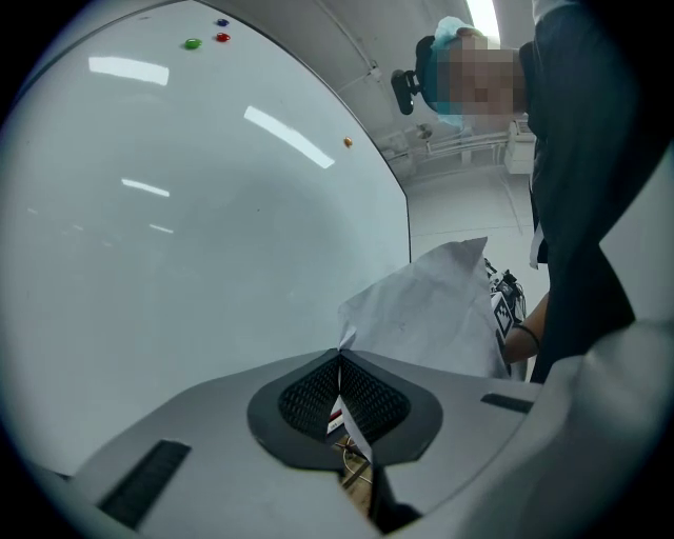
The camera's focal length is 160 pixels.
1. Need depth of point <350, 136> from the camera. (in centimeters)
39.0 centimeters
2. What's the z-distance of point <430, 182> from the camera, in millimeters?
2154 millimeters
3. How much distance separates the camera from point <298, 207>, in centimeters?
24.0 centimeters
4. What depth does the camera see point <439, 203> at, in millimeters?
2044 millimeters
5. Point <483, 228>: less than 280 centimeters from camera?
Yes
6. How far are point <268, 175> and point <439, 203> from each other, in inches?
102.4 inches
